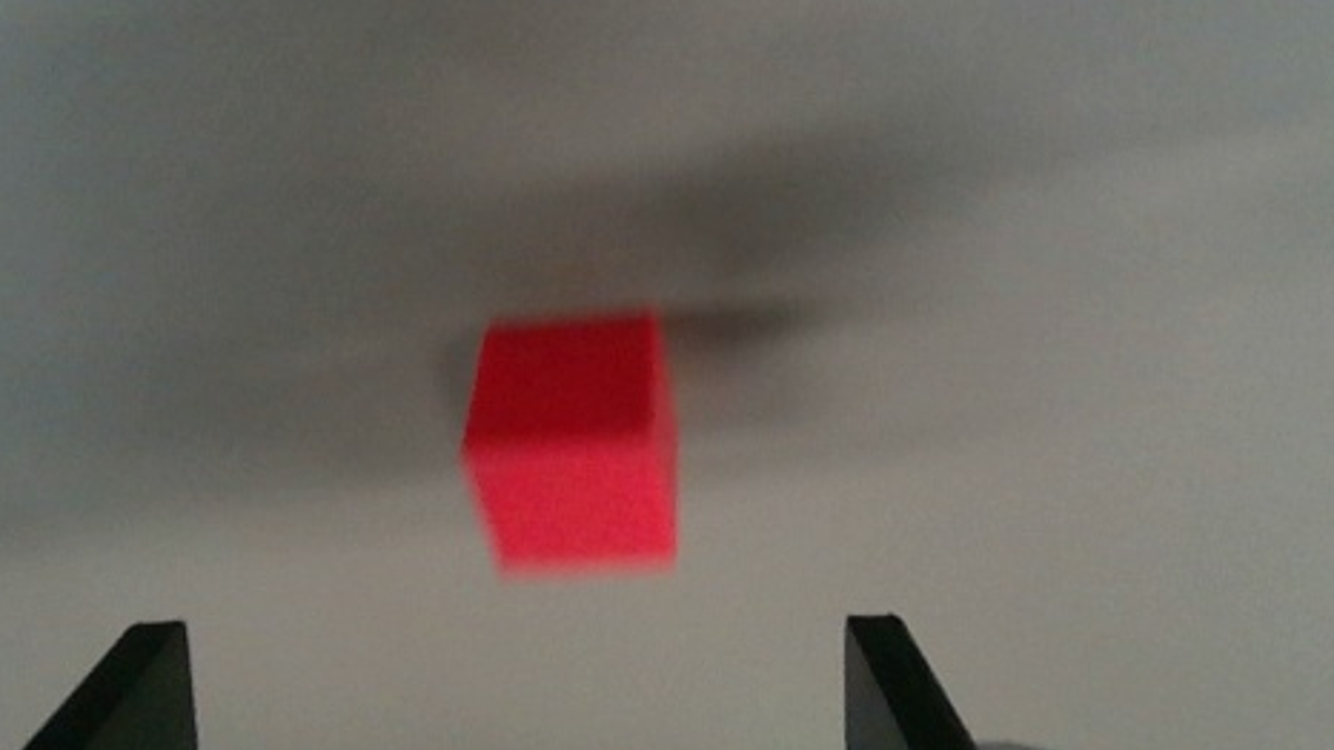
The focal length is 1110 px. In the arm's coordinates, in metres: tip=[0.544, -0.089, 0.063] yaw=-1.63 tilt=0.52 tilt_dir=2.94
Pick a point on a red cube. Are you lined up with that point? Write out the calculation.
Red cube: pixel (571, 425)
Spot straight below the gripper: (566, 304)
Error right in the picture ≈ 0.003 m
Error up in the picture ≈ -0.006 m
Picture right, in the arm's axes = (cos(yaw), sin(yaw)) = (cos(-1.63), sin(-1.63)) = (-0.059, -0.998)
Picture up, in the arm's axes = (-sin(yaw), cos(yaw)) = (0.998, -0.059)
Move = error right × picture right + error up × picture up = 0.003 × (-0.059, -0.998) + (-0.006) × (0.998, -0.059) = (-0.006, -0.003) m
Goal = tip + move = (0.544, -0.089) + (-0.006, -0.003) = (0.538, -0.092) m
Distance to move = √((-0.006)² + (-0.003)²) = 0.007 m
Lined up (within 0.02 m)? 0.007 < 0.02, so yes
